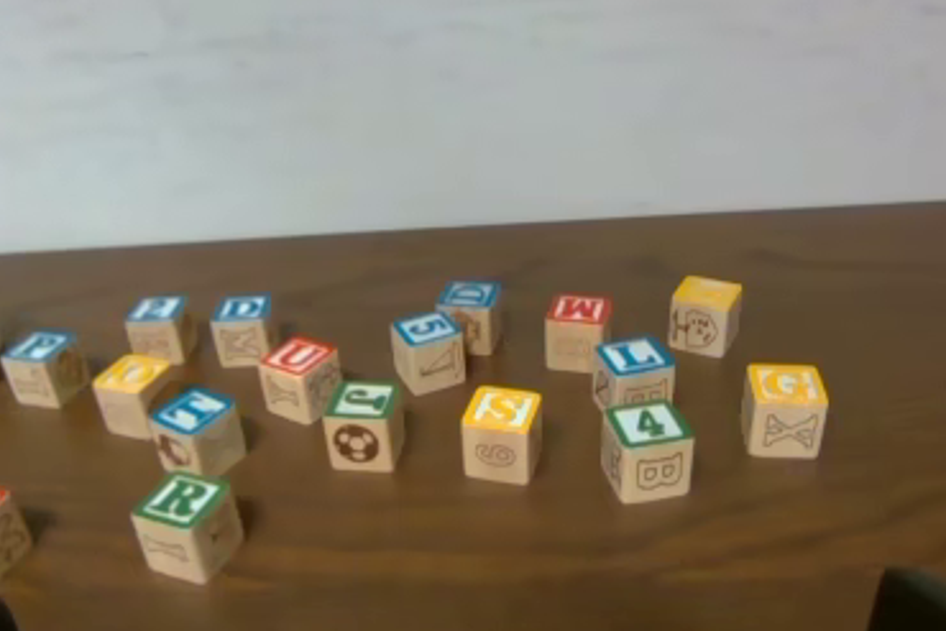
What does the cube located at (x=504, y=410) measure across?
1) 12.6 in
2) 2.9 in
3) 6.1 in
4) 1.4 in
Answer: 4
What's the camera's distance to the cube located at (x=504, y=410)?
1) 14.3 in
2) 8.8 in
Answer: 1
